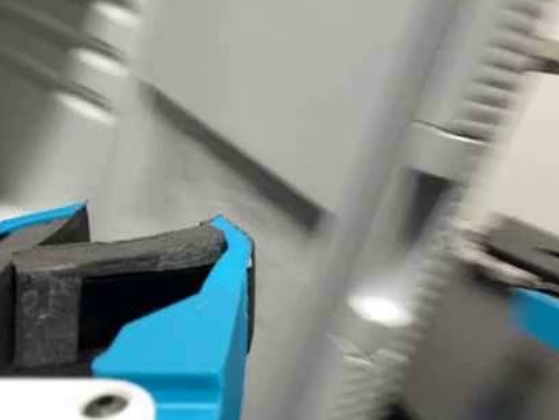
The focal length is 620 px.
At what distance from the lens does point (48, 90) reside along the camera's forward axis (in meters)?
0.396

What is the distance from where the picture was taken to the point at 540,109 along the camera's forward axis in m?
0.974

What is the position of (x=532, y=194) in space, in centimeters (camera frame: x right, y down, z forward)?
(41.0, -2.5, 100.1)

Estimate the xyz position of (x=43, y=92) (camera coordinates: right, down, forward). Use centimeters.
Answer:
(-14.9, -7.4, 39.4)

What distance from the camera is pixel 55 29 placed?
38.2 cm

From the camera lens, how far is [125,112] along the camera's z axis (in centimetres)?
42.2

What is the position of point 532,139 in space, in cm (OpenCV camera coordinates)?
(40.7, -11.3, 98.9)

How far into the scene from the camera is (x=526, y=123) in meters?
0.991

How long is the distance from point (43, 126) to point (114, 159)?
0.050 metres

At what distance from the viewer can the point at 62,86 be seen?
15.78 inches

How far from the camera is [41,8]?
1.215 feet

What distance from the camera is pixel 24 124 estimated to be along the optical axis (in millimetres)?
394

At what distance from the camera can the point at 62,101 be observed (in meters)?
0.405
